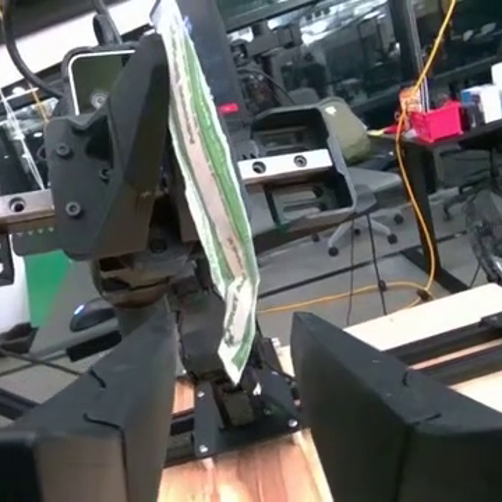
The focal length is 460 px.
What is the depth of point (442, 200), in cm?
321.4
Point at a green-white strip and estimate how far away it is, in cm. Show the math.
Pixel: (209, 209)
Endpoints: (185, 195), (238, 183)
Apparent size = sqrt((238 - 185)^2 + (195 - 183)^2) = 54 px
True size ≈ 1.4 cm
Distance from the camera = focal length * true size / apparent size = 460 * 1.4 / 54 = 11.9 cm
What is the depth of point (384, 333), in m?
0.642
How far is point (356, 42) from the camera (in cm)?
335.8
